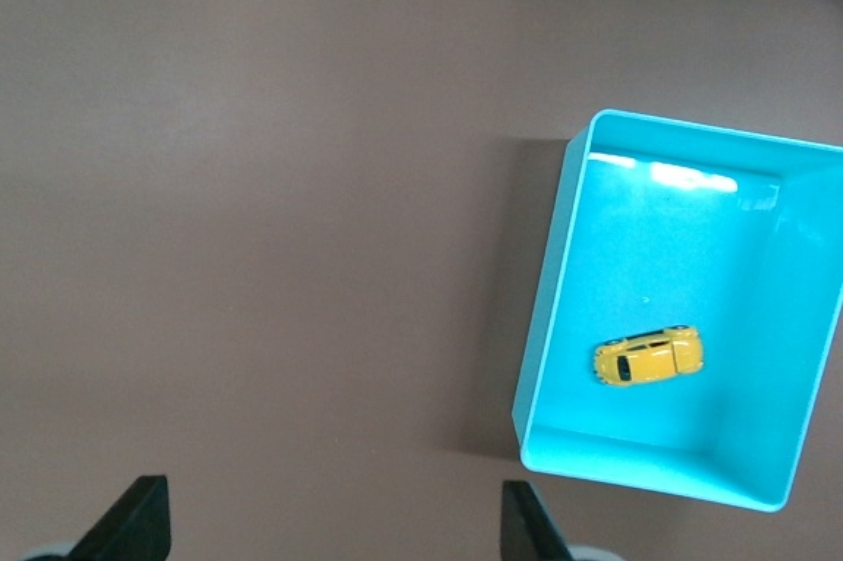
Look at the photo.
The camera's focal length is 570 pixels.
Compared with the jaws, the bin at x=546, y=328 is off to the right.
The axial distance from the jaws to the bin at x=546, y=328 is 0.332 metres.
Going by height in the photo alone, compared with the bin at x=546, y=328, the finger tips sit lower.
